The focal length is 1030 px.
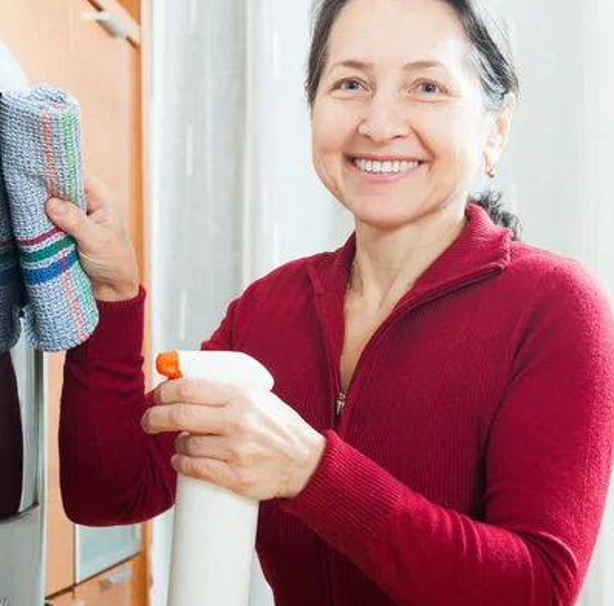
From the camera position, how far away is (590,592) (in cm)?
196

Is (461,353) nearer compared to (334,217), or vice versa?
(461,353)

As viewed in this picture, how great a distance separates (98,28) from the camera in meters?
1.71

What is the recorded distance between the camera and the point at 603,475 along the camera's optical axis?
89 cm

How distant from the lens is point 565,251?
6.62 feet

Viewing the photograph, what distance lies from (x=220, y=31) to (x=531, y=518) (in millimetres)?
1489

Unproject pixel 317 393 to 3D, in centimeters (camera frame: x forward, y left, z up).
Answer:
(104, -1, -9)

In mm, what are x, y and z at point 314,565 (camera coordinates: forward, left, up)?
(1006, -7, -255)

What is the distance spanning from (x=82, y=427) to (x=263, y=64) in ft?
3.99

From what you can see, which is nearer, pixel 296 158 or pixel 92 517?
pixel 92 517

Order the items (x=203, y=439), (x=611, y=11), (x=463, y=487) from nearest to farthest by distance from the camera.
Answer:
(x=203, y=439)
(x=463, y=487)
(x=611, y=11)

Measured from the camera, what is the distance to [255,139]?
204 cm

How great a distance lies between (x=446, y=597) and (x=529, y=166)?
136 cm

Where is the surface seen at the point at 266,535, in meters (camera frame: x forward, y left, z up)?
(1.05, 0.04, -0.24)

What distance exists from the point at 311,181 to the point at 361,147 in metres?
1.00

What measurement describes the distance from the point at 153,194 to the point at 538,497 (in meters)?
1.38

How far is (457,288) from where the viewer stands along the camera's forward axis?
101cm

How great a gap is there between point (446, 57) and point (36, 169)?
46 cm

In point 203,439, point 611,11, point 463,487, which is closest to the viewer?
point 203,439

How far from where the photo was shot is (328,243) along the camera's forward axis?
2.08 m

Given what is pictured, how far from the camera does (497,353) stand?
3.16 feet

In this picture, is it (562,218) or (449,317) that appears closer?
(449,317)

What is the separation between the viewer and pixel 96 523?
1061 mm
